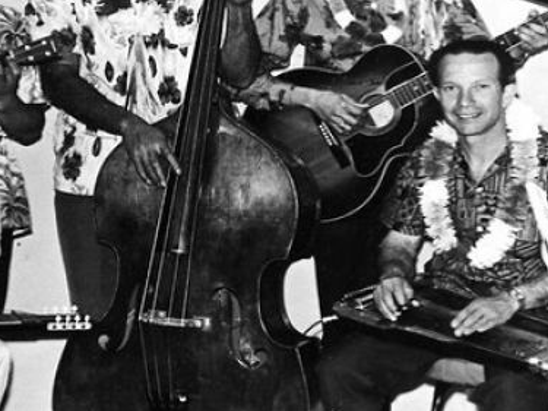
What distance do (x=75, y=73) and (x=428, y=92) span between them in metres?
1.00

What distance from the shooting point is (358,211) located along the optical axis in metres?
4.17

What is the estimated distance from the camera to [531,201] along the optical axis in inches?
149

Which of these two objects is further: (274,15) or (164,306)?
(274,15)

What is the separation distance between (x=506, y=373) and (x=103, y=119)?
1.31m

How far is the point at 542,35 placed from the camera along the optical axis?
4349mm

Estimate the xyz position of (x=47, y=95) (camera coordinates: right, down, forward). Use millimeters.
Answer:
(-661, -320, 4227)

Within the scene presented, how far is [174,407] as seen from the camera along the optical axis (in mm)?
3649

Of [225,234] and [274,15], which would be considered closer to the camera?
[225,234]

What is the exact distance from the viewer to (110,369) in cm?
372

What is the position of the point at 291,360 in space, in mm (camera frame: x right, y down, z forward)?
(42, 379, 3596)

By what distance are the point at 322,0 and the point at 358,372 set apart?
119 cm

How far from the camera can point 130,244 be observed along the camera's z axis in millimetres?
3761

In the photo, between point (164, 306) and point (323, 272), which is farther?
point (323, 272)

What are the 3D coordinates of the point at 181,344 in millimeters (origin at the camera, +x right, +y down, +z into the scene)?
(-230, 347, 3651)

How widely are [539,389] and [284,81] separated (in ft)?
4.06

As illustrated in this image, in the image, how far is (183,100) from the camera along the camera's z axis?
3779 mm

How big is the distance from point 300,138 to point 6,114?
88 cm

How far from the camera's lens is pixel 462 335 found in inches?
134

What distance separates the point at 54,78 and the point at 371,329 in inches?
47.6

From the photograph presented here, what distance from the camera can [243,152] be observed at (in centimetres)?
372
